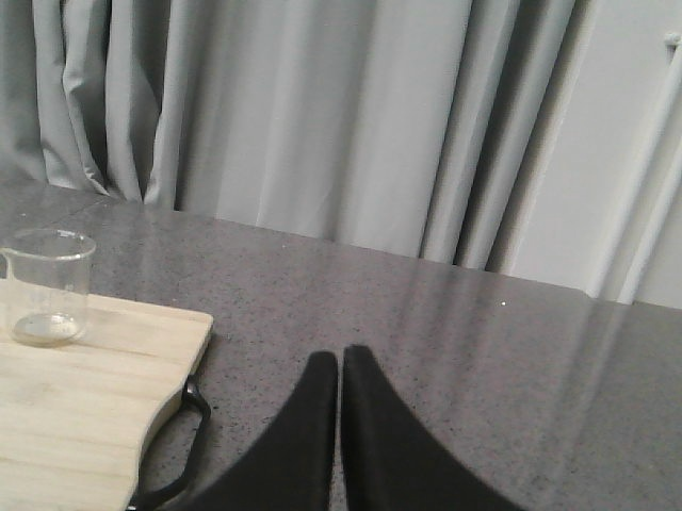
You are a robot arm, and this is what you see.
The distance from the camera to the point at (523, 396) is 42.3 centimetres.
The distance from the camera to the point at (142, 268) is 50.6 centimetres.
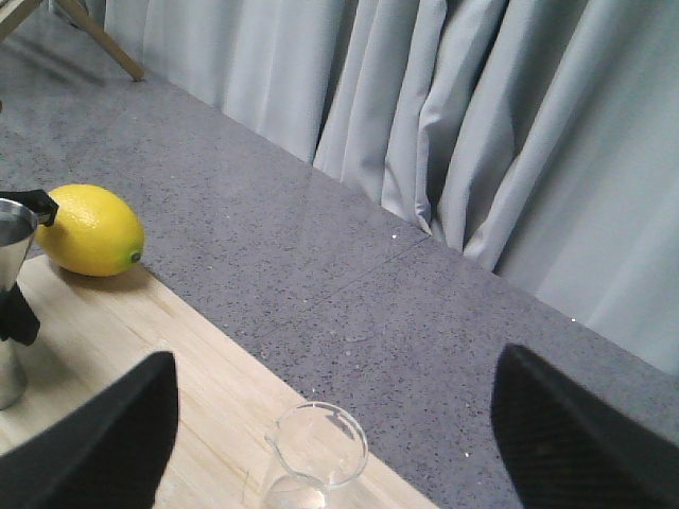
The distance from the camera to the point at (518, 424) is 9.3 centimetres.
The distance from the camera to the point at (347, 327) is 46.1 centimetres.
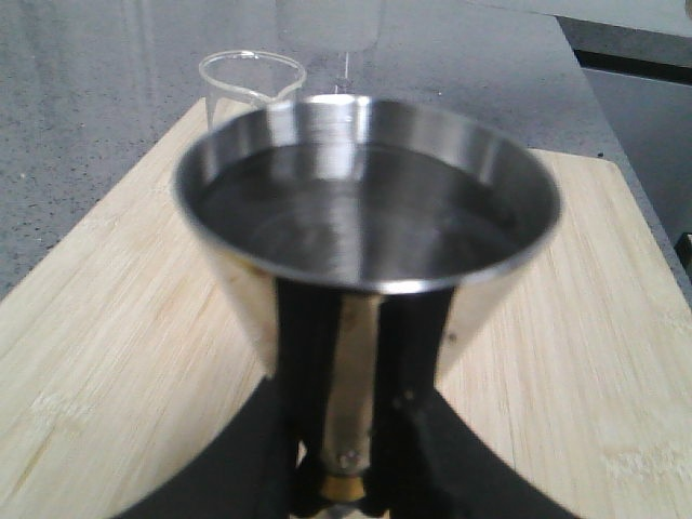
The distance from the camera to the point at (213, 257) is 6.6 centimetres.
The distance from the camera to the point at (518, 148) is 9.3 centimetres.
